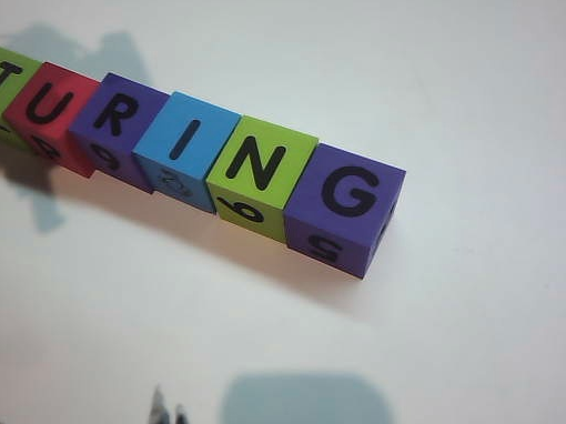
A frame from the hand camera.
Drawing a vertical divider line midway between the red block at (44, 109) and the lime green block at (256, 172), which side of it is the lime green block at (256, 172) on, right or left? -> right
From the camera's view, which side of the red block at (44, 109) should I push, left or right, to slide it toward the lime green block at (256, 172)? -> left
